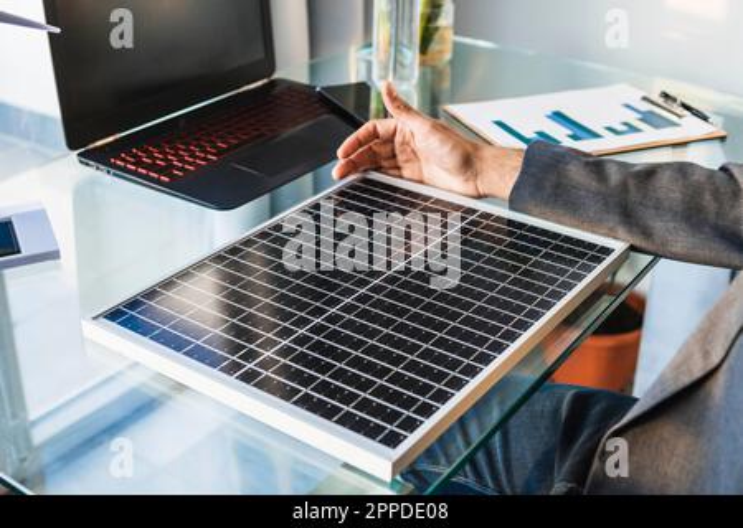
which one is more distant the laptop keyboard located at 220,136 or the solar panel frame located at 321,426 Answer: laptop keyboard
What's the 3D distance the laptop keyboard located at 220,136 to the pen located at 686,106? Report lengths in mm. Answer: 568
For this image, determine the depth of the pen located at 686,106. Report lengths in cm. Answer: 195.4
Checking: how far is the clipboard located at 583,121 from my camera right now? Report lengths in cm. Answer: 190.9
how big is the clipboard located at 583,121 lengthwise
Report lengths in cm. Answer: 33.4
